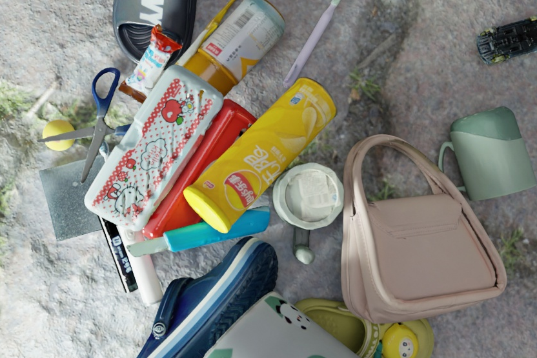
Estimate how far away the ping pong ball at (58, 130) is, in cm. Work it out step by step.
Edge pixels: (42, 130), (74, 130)
Real size parallel to the image plane ~ 4.1 cm
Apparent size = 74 - 42 = 32 px
Focal length ~ 590 px
Distance = focal length * real size / apparent size = 590 * 4.1 / 32 = 75.6 cm
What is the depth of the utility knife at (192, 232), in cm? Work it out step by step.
Edge pixels: (129, 252), (270, 216)
Real size parallel to the image plane ~ 18.0 cm
Apparent size = sqrt((270 - 129)**2 + (252 - 216)**2) = 146 px
Distance = focal length * real size / apparent size = 590 * 18.0 / 146 = 72.7 cm
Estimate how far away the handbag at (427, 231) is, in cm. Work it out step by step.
Edge pixels: (385, 133), (385, 323)
Real size parallel to the image plane ~ 23.4 cm
Apparent size = 323 - 133 = 190 px
Distance = focal length * real size / apparent size = 590 * 23.4 / 190 = 72.7 cm
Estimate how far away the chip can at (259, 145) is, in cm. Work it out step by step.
Edge pixels: (326, 90), (199, 216)
Real size parallel to the image plane ~ 22.0 cm
Apparent size = sqrt((326 - 199)**2 + (216 - 90)**2) = 179 px
Distance = focal length * real size / apparent size = 590 * 22.0 / 179 = 72.5 cm
